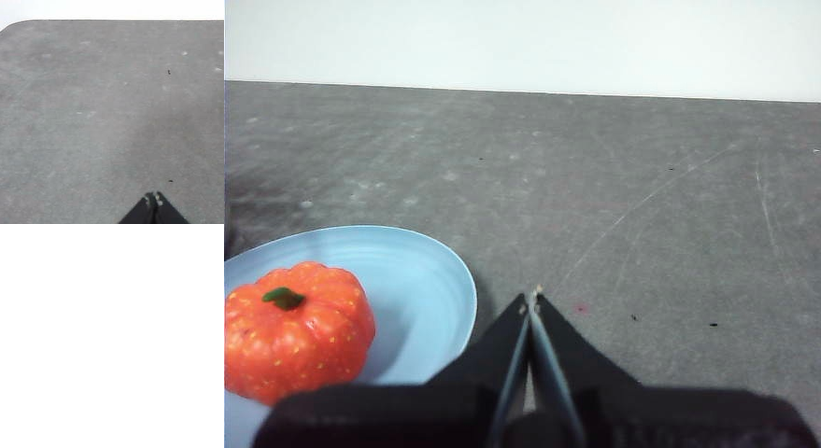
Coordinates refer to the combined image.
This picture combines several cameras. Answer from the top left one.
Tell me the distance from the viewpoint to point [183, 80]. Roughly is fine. 48 cm
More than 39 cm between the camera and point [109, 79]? yep
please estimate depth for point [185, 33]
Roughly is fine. 65 cm
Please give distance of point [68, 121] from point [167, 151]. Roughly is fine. 13 cm
